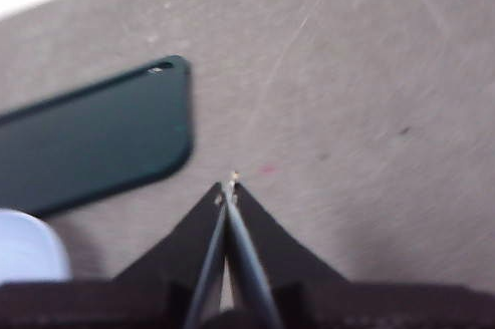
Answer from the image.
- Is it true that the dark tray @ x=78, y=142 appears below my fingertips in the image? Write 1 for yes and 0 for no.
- 0.
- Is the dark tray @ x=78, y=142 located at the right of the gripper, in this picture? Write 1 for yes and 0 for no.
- 0
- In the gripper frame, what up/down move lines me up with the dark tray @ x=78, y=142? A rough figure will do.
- The gripper should go 10 centimetres down.
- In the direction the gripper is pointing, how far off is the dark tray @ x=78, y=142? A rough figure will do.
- The dark tray @ x=78, y=142 is 24 centimetres ahead.
